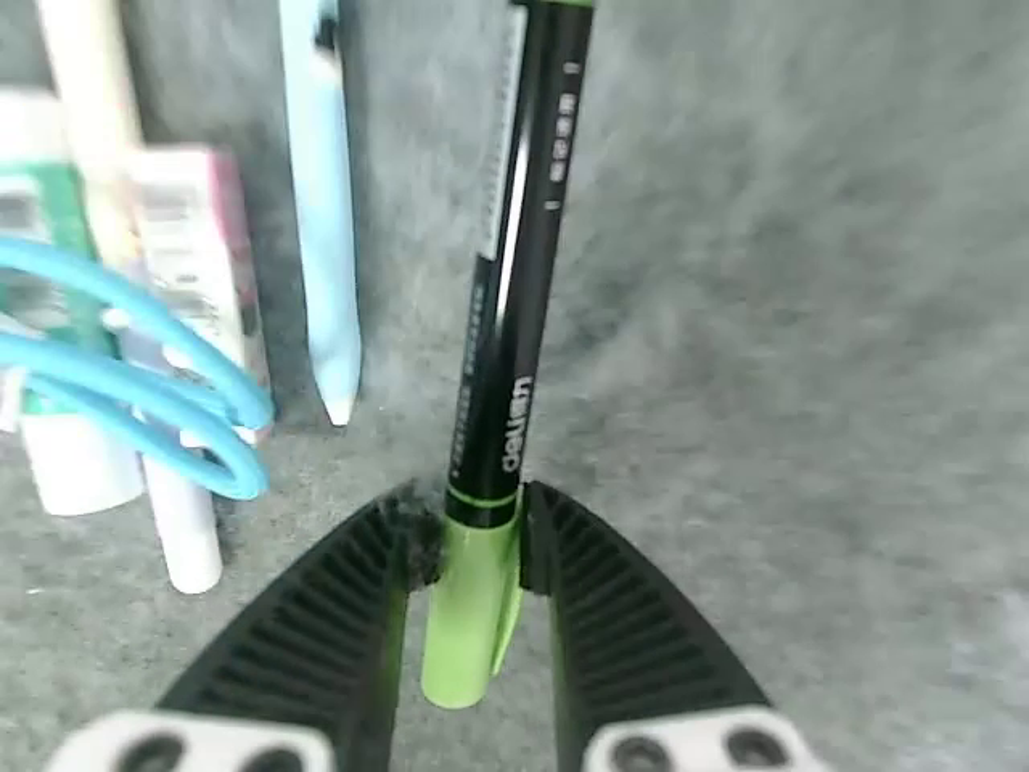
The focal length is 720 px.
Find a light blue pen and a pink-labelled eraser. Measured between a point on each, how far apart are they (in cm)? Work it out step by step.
Light blue pen: pixel (319, 179), depth ≈ 14.5 cm
Pink-labelled eraser: pixel (182, 242), depth ≈ 13.9 cm
Gap across the image ≈ 2.8 cm
Depth gap = 14.5 - 13.9 = 0.6 cm
Total distance = sqrt(gap across the image^2 + depth gap^2) = sqrt(2.8^2 + 0.6^2) = 2.9 cm
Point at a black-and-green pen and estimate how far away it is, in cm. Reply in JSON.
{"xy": [518, 274], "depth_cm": 10.5}
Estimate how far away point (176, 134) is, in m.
0.147
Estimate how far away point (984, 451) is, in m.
0.176
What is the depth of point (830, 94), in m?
0.151
